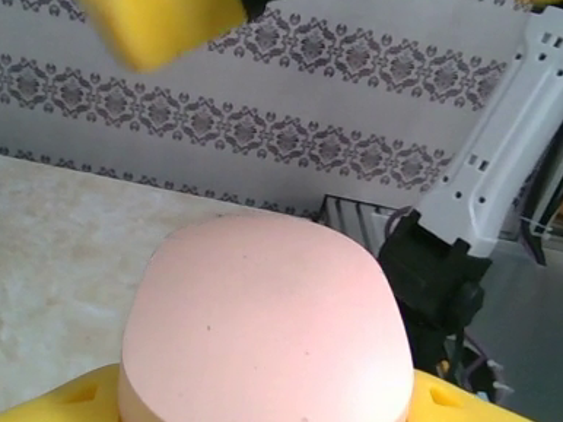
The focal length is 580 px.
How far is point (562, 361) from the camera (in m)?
0.605
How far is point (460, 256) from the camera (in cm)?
45.8
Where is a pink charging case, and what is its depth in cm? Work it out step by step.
Position in the image: (267, 377)
Edges: (120, 378), (412, 378)
Apparent size = 412 − 120 = 292 px
True size ≈ 3.6 cm
Depth = focal length × true size ÷ apparent size = 580 × 3.6 ÷ 292 = 7.2 cm
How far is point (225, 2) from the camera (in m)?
0.154
